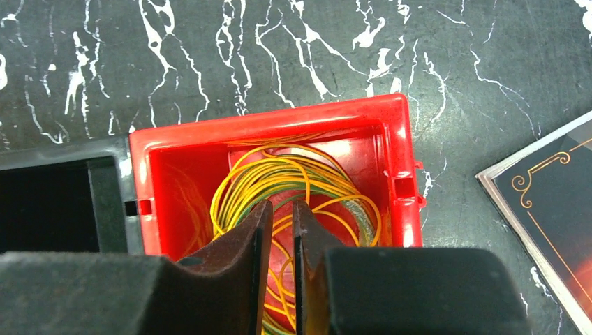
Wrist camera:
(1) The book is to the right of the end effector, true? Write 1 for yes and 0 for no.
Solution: 1
